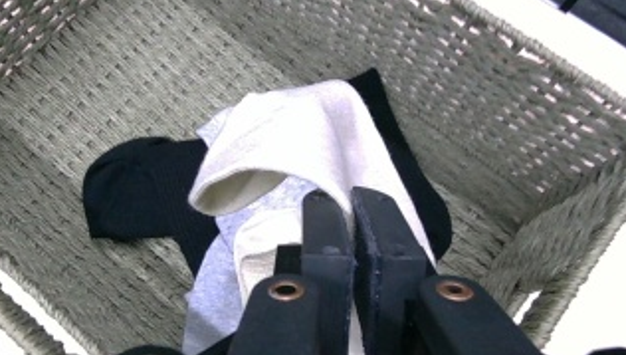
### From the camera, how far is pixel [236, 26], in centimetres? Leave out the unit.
34.9

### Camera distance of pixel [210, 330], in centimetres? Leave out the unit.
26.3

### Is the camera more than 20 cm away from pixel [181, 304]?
yes

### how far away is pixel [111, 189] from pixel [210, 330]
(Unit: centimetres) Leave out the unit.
12.1

